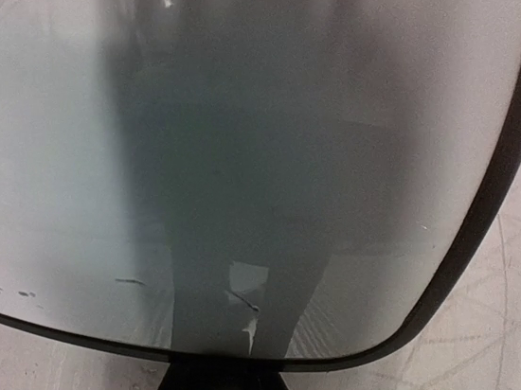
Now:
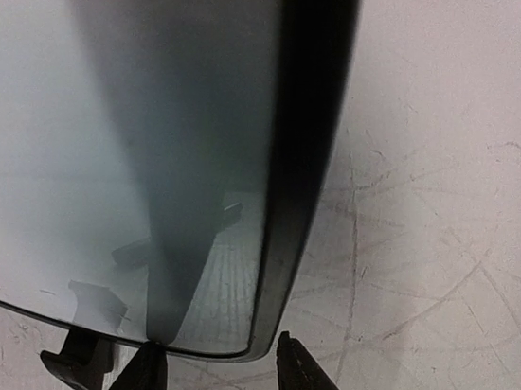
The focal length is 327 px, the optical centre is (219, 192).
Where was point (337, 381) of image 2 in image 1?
[500, 366]
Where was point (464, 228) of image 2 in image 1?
out of view
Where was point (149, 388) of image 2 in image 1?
on the gripper
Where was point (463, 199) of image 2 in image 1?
out of view
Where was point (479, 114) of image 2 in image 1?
out of view
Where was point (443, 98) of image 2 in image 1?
out of view
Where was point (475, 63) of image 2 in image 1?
out of view
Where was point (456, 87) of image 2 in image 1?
out of view
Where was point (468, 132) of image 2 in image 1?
out of view
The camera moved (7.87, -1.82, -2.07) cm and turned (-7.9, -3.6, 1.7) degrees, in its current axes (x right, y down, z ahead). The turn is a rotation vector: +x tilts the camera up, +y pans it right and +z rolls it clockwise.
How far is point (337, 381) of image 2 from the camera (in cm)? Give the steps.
Same point in image 1: (500, 366)
Lens distortion: too large to triangulate
Depth by eye ≈ 11.0 cm
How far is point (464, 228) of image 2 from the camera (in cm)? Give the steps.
Same point in image 1: out of view, so can't triangulate
Depth by eye ≈ 11.6 cm
